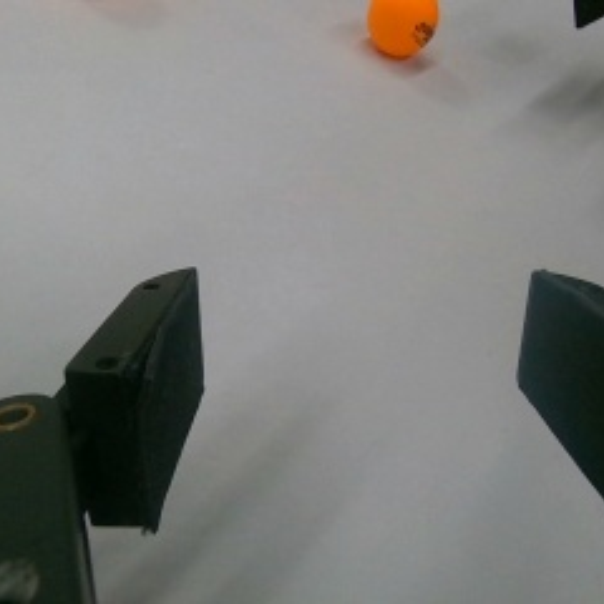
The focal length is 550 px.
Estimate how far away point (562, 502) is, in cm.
16.2
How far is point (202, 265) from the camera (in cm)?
18.9
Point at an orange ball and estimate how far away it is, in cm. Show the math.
Pixel: (393, 36)
Edge pixels: (368, 28), (434, 28)
Size in pixels = 434 − 368 = 66 px
Real size ≈ 3.6 cm
Distance from the camera = focal length × real size / size in pixels = 550 × 3.6 / 66 = 30.0 cm
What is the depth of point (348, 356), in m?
0.179
